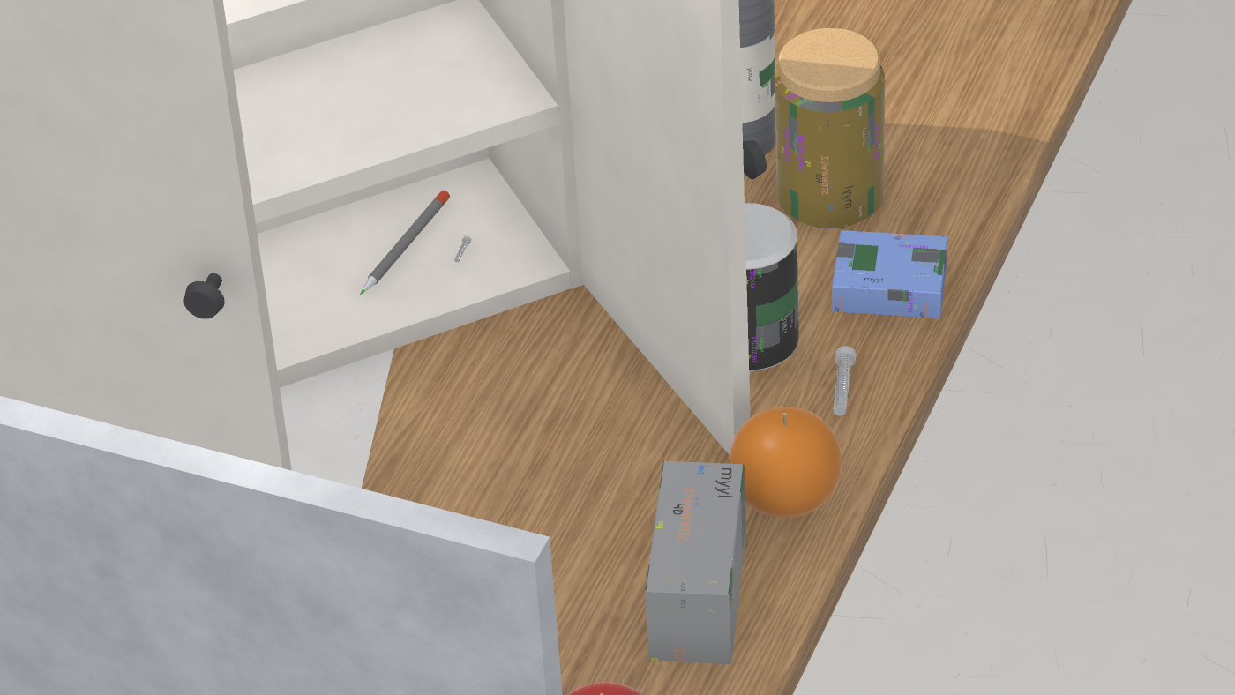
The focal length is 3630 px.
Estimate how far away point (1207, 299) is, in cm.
374.6
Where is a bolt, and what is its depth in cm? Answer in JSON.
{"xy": [842, 377], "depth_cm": 270.4}
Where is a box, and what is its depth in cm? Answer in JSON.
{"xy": [696, 563], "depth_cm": 248.7}
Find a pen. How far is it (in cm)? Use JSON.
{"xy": [406, 240], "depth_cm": 282.2}
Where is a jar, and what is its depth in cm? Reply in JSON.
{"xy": [830, 128], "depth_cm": 277.6}
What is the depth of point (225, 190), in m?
2.391
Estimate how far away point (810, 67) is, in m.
2.775
